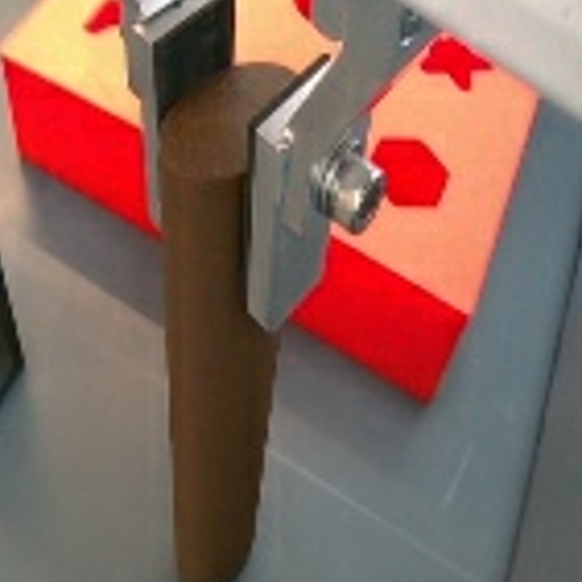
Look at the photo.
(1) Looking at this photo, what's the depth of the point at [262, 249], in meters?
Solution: 0.135m
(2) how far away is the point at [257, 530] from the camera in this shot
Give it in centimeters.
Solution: 25.2cm
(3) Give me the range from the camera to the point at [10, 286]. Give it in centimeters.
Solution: 29.0cm
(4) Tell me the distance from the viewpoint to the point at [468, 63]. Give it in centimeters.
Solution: 34.0cm
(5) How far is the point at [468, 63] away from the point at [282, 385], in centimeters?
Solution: 15.6cm
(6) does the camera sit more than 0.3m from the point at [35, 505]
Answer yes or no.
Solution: no
